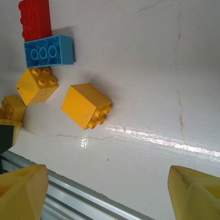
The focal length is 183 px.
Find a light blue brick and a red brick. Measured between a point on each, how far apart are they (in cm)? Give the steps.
Light blue brick: at (48, 49), depth ≈ 20.6 cm
Red brick: at (34, 19), depth ≈ 21.3 cm
Difference in the image plane ≈ 4.4 cm
Depth difference = 21.3 - 20.6 = 0.7 cm
Straight-line distance = √(difference in the image plane² + depth difference²) = √(4.4² + 0.7²) = 4.5 cm
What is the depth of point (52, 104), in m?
0.26
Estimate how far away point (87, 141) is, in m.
0.23
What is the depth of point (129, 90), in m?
0.19
